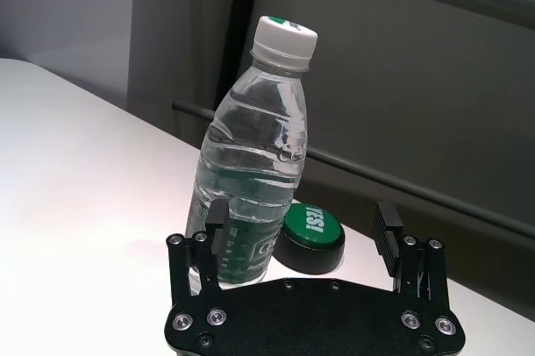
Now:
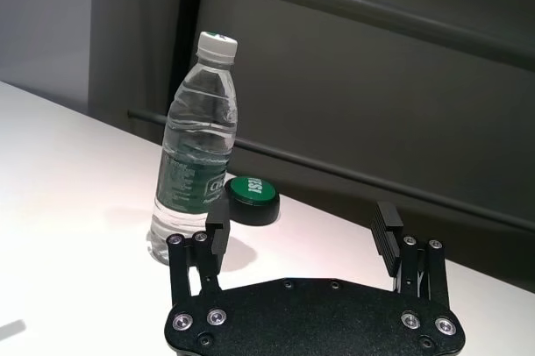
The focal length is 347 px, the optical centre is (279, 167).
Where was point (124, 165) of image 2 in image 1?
[157, 177]
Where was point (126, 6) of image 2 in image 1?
out of view
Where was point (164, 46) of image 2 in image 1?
[216, 31]
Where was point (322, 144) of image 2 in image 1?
[386, 150]
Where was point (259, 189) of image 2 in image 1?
[319, 227]
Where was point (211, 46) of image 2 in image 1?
[275, 41]
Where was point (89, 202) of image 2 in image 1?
[105, 230]
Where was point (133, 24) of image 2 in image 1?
[182, 5]
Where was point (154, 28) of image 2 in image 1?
[206, 11]
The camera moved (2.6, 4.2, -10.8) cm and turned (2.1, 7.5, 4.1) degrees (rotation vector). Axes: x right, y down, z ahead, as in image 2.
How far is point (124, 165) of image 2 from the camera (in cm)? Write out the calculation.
Match in image 1: (157, 177)
Lens distortion: small
With the camera's turn undone = (157, 177) rotated by (-2.1, -7.5, -4.1) degrees = (104, 202)
Shift in y = 202 − 165 = 37 px
Pixels from centre = 202 − 167 = 35 px
Depth = (focal length × move down − pixels from centre × move ahead) / shift = (347 × 4.2 − 35 × (-10.8)) / 37 = (1457.4 − (-378)) / 37 = 1835.4 / 37 = 49.6 cm
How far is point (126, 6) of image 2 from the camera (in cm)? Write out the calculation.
Match in image 1: out of view, so can't triangulate
Depth by eye ≈ 68.8 cm
